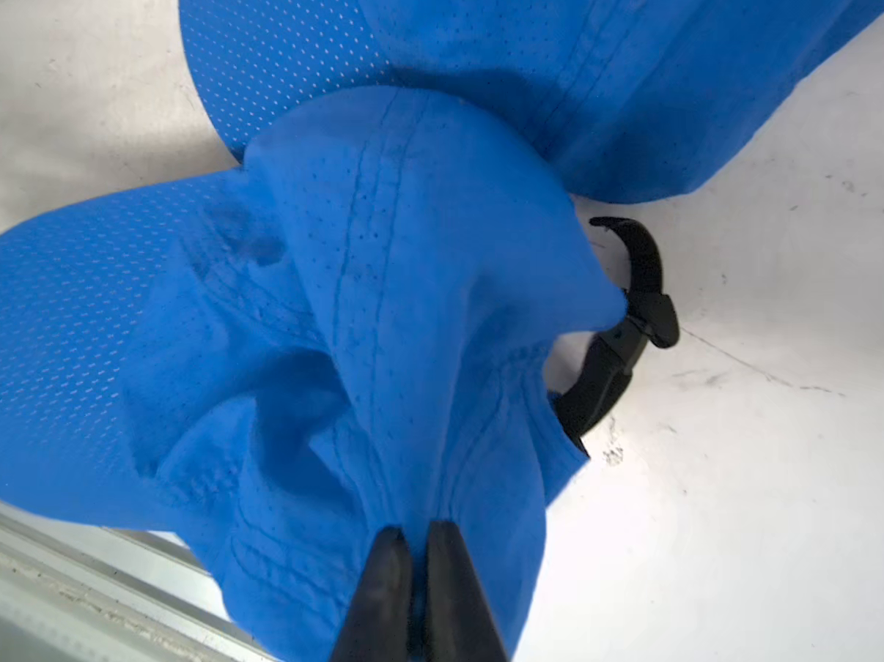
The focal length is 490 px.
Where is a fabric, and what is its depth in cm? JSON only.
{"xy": [248, 356], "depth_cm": 15.2}
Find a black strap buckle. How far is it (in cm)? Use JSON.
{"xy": [649, 326], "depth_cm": 18.1}
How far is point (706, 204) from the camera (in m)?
0.18
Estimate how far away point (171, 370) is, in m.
0.16
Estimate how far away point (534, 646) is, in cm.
21.5
